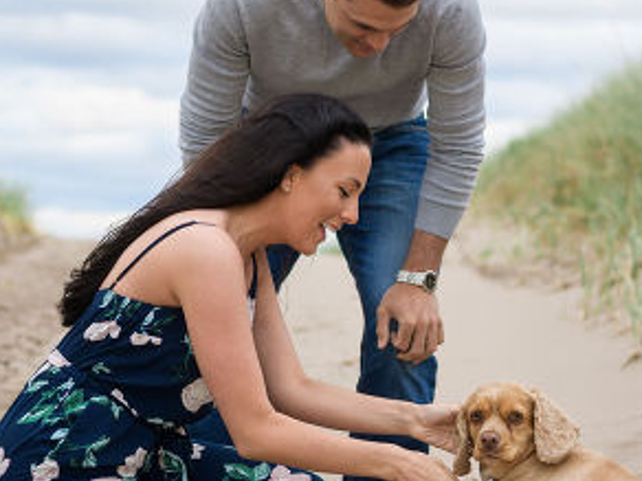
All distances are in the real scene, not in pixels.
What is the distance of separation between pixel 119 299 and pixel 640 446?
349 cm

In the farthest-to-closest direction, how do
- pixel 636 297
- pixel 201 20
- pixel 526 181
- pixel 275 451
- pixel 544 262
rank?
pixel 526 181, pixel 544 262, pixel 636 297, pixel 201 20, pixel 275 451

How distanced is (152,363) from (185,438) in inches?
19.5

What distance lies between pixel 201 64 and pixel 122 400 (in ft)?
4.24

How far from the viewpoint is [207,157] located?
453 cm

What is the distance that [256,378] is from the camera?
4195 mm

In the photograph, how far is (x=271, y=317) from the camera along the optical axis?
15.9 ft

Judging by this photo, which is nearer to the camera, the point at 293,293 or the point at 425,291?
the point at 425,291

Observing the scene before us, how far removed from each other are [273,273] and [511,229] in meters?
9.87

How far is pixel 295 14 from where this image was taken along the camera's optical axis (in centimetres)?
506

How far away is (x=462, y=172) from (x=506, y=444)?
1292mm

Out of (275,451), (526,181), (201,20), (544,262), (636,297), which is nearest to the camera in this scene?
(275,451)

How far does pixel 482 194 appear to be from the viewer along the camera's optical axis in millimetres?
17584

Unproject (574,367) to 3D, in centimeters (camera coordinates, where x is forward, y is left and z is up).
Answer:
(910, -151, -76)

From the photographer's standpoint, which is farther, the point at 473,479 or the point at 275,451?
the point at 473,479

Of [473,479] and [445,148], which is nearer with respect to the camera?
[445,148]

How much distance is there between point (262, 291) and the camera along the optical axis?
484 centimetres

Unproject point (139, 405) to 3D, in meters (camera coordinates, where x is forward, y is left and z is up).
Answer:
(4.57, 0.55, -0.50)

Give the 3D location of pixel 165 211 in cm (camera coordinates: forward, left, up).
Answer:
(455, 47, 9)

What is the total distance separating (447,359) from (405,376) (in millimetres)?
4578

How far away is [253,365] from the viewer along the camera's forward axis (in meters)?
4.20

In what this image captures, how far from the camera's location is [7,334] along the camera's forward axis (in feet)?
36.8

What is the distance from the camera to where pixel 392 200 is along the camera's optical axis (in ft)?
17.6
